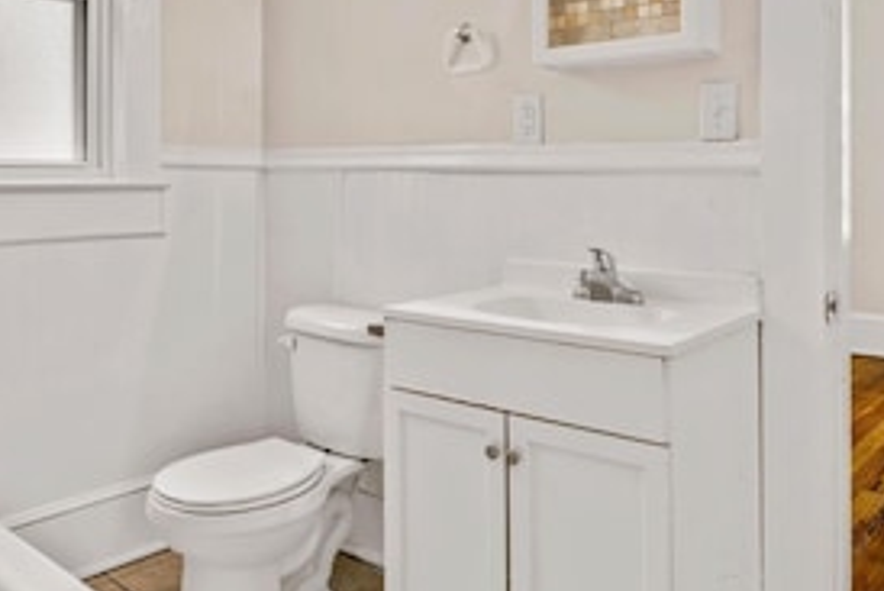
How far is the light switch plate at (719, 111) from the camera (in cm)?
179.9
